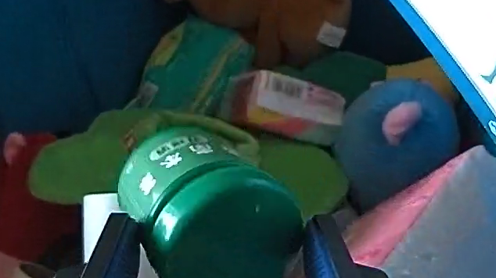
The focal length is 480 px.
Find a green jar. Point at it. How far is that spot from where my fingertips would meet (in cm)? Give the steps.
Where the fingertips would meet: at (220, 224), depth ≈ 13.1 cm
Green jar: at (221, 224), depth ≈ 11.0 cm
Forward = object depth − fingertip depth = 11.0 − 13.1 = -2.1 cm
Right of the fingertips ≈ 0.0 cm
Down from the fingertips ≈ -0.5 cm
Distance = √(forward² + right² + down²) = √((-2.1)² + 0.0² + (-0.5)²) = 2.2 cm
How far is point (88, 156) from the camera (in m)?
0.313
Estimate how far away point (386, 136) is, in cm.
29.3
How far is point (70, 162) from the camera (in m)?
0.301
